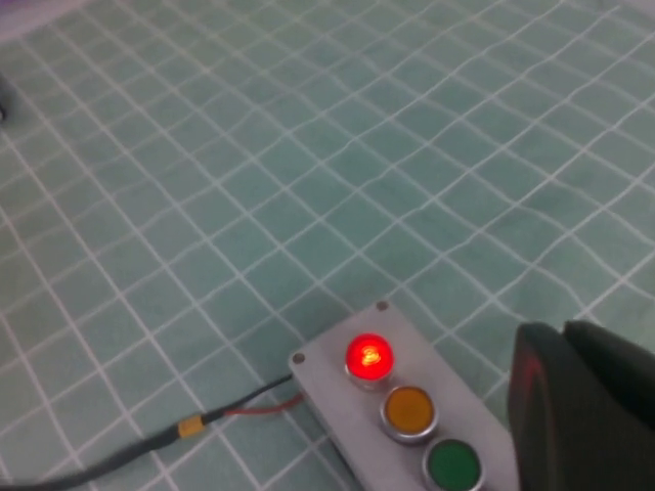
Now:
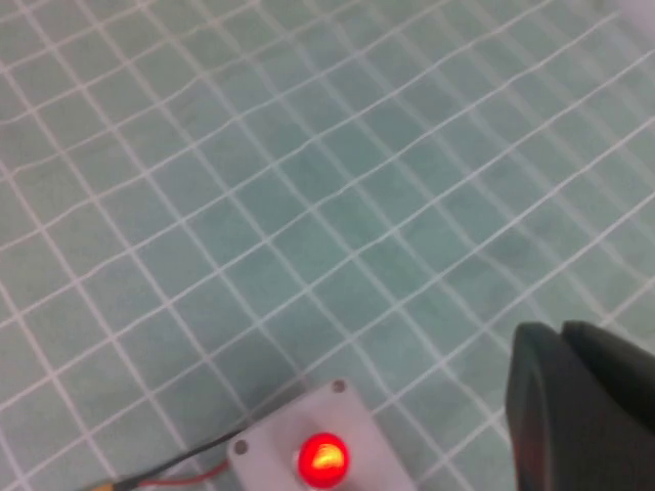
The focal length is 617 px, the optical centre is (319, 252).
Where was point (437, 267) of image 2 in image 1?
[478, 222]
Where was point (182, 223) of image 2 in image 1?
[248, 215]
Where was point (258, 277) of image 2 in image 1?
[316, 250]
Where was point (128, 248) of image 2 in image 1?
[205, 237]
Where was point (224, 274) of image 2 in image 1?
[286, 248]
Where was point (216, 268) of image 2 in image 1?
[278, 245]
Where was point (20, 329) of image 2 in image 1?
[123, 305]
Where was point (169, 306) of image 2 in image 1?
[241, 277]
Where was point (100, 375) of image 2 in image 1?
[187, 338]
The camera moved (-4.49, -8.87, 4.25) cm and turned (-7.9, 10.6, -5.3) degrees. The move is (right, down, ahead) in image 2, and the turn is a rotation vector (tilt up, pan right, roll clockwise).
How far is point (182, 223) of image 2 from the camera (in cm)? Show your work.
In image 1: (248, 215)
Lens distortion: small
Without the rotation = (248, 215) rotated by (7.9, -10.6, 5.3) degrees = (134, 113)
Parallax in y = 113 − 223 = -110 px
Pixels from centre = 113 − 252 = -139 px
Depth = (focal length × move down − pixels from centre × move ahead) / parallax = (617 × (-8.87) − (-139) × 4.25) / (-110) = (-5472.79 − (-590.75)) / (-110) = -4882.04 / (-110) = 44.4 cm
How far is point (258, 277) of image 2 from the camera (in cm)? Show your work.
In image 1: (316, 250)
Lens distortion: small
Without the rotation = (316, 250) rotated by (7.9, -10.6, 5.3) degrees = (204, 158)
Parallax in y = 158 − 277 = -119 px
Pixels from centre = 158 − 252 = -94 px
Depth = (focal length × move down − pixels from centre × move ahead) / parallax = (617 × (-8.87) − (-94) × 4.25) / (-119) = (-5472.79 − (-399.5)) / (-119) = -5073.29 / (-119) = 42.6 cm
